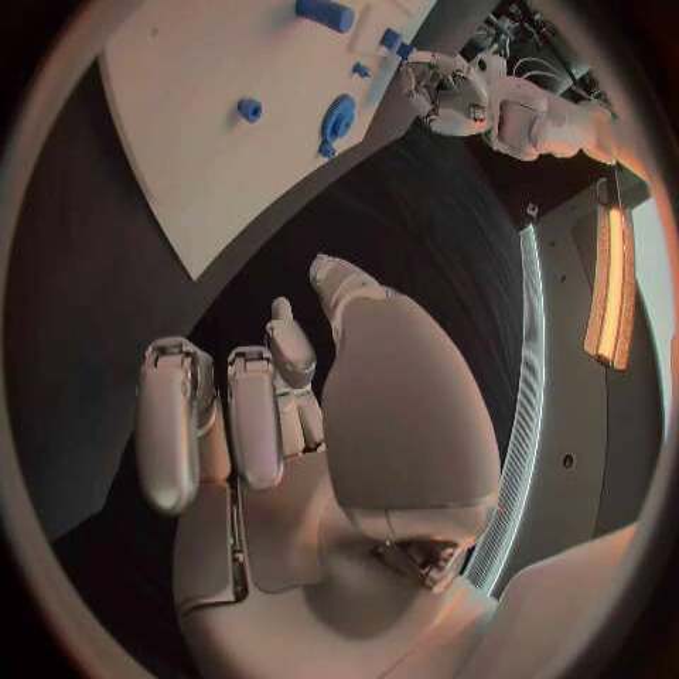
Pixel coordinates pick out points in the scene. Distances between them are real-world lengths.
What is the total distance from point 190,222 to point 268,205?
4.93 inches

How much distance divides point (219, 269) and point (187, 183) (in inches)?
5.66

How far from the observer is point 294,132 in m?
0.162

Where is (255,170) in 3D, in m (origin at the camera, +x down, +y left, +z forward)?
(-0.141, 0.082, 0.159)

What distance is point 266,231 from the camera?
0.949 ft

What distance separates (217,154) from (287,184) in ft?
0.480

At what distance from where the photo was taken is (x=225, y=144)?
10.4 centimetres

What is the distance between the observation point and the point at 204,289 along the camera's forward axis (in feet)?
0.729

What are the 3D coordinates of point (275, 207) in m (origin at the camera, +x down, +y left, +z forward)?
(-0.166, 0.092, 0.261)

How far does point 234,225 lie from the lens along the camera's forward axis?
19.2cm

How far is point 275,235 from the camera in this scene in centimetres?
32.3

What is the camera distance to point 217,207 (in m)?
0.147

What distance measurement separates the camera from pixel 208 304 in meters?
0.254

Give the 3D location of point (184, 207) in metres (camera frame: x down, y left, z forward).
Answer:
(-0.086, 0.121, 0.111)

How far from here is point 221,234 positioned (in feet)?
0.592

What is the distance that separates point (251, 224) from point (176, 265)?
0.393ft
